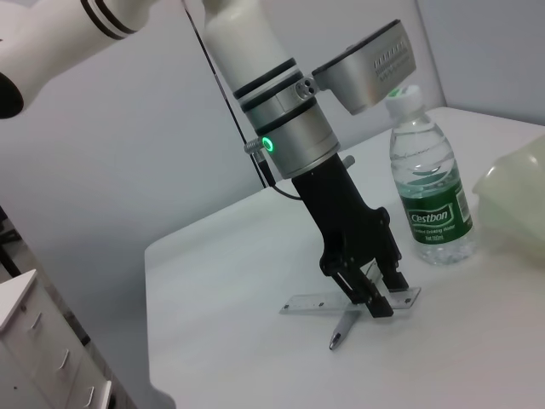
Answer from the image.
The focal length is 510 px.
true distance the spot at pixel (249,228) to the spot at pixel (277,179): 7 inches
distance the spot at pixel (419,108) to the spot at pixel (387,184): 11 inches
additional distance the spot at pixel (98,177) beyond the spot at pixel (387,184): 5 inches
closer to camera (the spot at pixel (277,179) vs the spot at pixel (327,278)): The spot at pixel (327,278)
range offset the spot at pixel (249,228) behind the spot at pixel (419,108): 13 inches
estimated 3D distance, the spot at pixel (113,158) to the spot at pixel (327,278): 18 inches
